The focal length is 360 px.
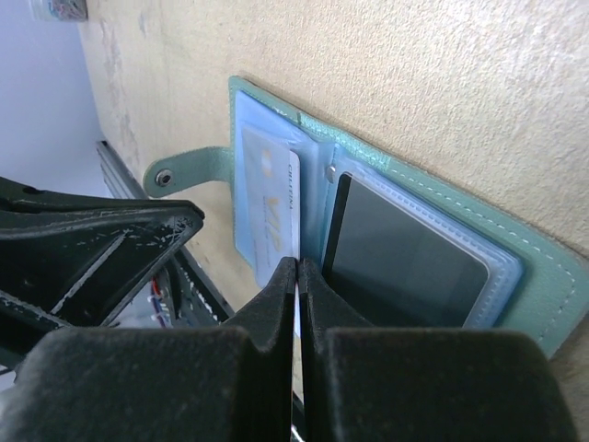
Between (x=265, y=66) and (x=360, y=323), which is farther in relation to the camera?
(x=265, y=66)

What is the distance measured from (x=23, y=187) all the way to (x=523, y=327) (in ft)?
0.702

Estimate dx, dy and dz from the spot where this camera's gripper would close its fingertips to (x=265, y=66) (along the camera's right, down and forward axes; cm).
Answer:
(-1.4, -8.2, 0.1)

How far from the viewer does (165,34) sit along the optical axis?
236 mm

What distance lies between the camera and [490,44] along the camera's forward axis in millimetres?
78

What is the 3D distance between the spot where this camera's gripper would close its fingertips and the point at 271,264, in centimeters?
2.6

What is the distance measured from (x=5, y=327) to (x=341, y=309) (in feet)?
0.555

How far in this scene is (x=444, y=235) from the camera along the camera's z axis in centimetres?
9.1

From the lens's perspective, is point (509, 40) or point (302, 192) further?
point (302, 192)

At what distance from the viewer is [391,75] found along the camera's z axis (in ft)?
0.330

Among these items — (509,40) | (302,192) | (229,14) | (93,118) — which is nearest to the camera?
(509,40)

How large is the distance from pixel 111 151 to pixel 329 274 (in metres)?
0.588

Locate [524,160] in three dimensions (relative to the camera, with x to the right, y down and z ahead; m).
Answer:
(0.049, -0.014, 0.078)

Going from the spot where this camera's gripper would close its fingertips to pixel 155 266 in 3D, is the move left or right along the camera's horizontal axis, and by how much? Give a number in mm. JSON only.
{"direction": "left", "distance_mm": 72}

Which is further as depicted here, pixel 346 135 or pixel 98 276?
pixel 98 276

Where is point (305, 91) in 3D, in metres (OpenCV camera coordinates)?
(0.002, -0.050, 0.133)

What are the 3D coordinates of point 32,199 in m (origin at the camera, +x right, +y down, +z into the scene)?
(-0.127, -0.013, 0.169)

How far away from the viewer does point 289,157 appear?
0.439 feet

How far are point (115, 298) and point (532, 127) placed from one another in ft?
0.617

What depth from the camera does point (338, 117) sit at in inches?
4.84

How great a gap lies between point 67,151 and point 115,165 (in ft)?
0.362

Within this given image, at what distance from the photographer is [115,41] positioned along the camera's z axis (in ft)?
1.159

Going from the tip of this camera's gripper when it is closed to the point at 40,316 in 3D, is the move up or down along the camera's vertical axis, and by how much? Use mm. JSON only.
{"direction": "down", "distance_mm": 25}

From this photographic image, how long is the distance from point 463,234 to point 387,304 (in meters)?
0.037

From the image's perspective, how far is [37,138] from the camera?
56.5 centimetres

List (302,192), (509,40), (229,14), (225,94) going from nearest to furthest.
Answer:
(509,40) < (302,192) < (229,14) < (225,94)

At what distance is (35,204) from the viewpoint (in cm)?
16.7
